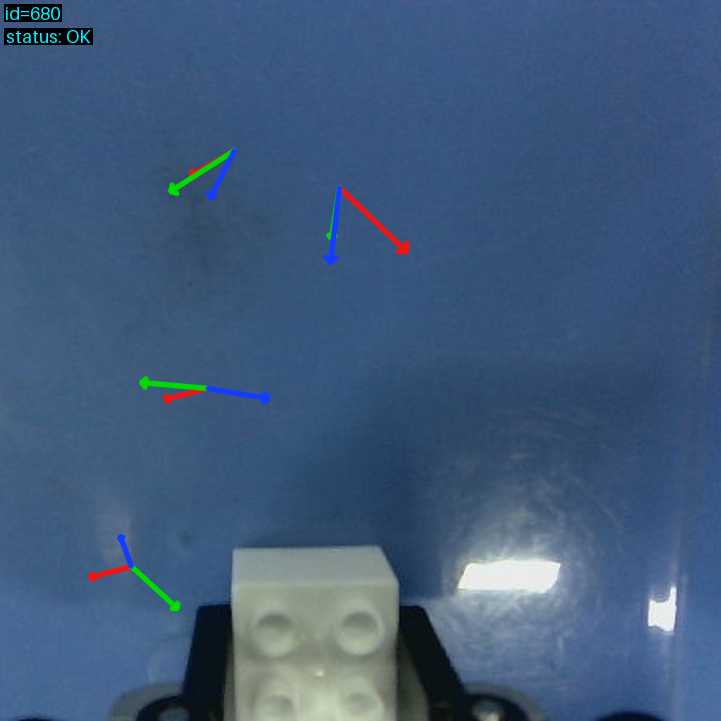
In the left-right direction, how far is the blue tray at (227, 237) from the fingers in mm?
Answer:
left: 20
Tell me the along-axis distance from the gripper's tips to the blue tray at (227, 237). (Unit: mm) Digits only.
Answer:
16
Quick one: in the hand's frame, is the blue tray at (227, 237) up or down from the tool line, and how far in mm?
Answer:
up: 89
